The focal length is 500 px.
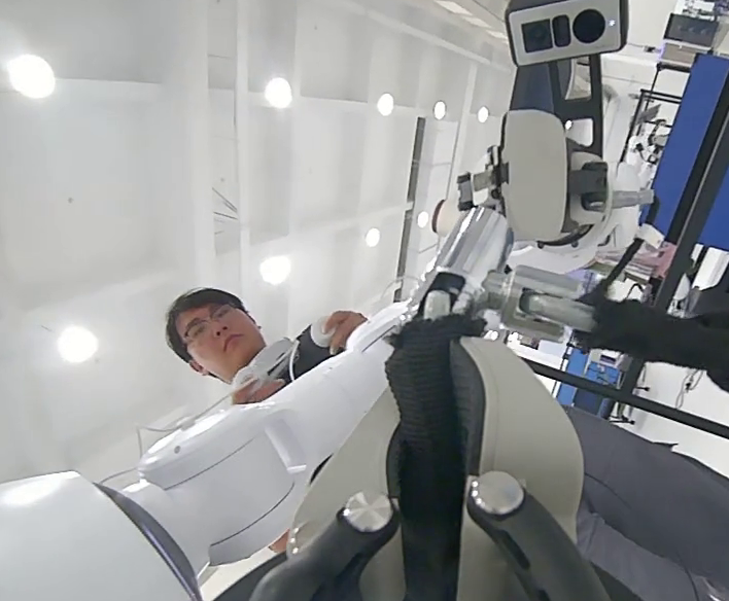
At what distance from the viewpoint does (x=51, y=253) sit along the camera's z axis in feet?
9.095

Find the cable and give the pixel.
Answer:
(422, 428)

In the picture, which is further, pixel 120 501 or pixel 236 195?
pixel 236 195

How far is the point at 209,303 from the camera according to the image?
4.461ft

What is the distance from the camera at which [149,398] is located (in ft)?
11.074

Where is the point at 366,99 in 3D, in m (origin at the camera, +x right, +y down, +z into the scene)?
(0.032, -1.720, 4.630)

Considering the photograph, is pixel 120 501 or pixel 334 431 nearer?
pixel 120 501

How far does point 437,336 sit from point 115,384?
3448mm

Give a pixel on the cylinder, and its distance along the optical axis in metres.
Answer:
(528, 303), 0.117 metres

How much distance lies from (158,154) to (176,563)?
3135 millimetres

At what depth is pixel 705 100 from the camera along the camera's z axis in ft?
4.523

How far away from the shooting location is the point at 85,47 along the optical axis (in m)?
2.795

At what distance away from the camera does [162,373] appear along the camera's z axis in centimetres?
342.0

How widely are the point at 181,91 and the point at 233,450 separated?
316.2 centimetres

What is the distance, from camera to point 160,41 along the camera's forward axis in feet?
10.107

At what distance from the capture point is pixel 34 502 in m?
0.327

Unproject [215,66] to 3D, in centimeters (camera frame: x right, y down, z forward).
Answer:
(-88.6, -140.7, 341.9)

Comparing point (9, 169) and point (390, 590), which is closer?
point (390, 590)

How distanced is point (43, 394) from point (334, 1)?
3286 mm
